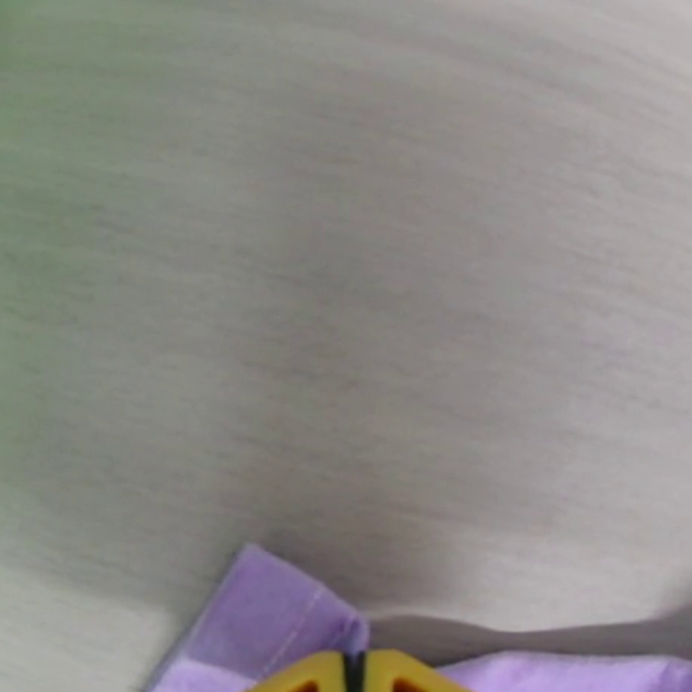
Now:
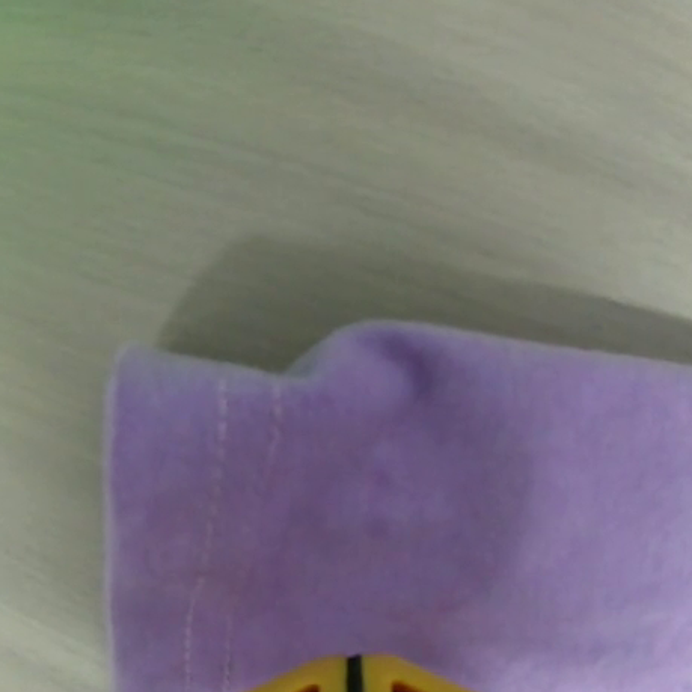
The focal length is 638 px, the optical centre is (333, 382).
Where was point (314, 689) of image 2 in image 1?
on the gripper
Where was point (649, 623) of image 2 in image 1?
out of view
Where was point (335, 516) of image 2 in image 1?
out of view
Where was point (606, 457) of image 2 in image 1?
out of view
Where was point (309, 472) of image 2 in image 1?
out of view
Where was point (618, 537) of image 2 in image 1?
out of view
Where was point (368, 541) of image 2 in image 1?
out of view
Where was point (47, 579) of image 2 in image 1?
out of view
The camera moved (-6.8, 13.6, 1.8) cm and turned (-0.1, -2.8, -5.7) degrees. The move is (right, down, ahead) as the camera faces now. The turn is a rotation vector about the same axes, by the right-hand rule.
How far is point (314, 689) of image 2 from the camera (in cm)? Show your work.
Same point in image 1: it moves with the camera, so can't triangulate
Depth ~ 7.7 cm
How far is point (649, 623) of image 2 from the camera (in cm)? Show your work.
Same point in image 1: out of view, so can't triangulate
Depth ~ 9.6 cm
